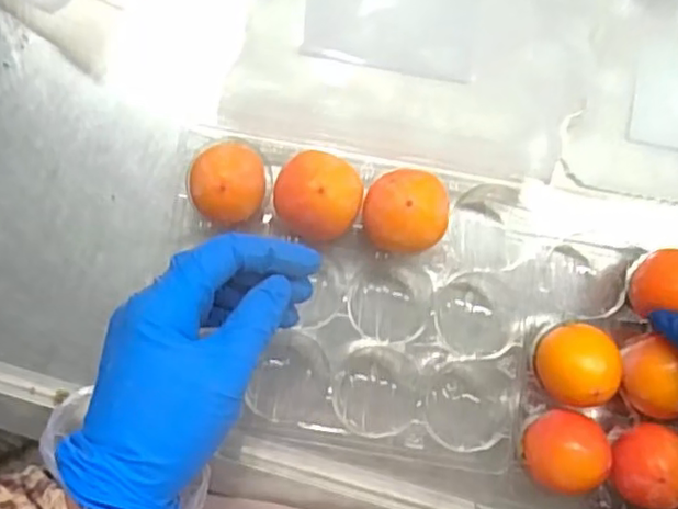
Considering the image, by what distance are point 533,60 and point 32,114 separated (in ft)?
0.91

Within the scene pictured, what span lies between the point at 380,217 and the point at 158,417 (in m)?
0.14

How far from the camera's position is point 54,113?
0.40 metres

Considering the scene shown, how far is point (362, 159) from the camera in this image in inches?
14.89

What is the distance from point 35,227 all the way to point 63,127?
0.188 feet

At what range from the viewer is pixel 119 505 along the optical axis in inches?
10.38

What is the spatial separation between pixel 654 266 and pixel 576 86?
4.10 inches

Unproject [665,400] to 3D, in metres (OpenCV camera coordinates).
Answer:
(0.163, 0.073, 0.362)

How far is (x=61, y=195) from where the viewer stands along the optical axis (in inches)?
15.64

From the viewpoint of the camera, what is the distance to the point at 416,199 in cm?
34.8

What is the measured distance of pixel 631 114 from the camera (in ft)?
1.36

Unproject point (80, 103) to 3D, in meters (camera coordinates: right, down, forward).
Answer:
(-0.144, -0.084, 0.403)

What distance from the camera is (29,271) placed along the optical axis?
39.5 centimetres

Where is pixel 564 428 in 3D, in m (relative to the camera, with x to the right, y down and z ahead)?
(0.114, 0.088, 0.365)

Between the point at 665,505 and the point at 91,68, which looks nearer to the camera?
the point at 665,505

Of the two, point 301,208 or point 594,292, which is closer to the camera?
point 301,208

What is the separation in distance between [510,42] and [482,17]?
0.83 inches

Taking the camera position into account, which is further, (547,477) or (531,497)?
(531,497)

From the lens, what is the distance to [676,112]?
0.42 meters

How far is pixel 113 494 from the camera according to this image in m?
0.26

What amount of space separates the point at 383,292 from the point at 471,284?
1.98 inches
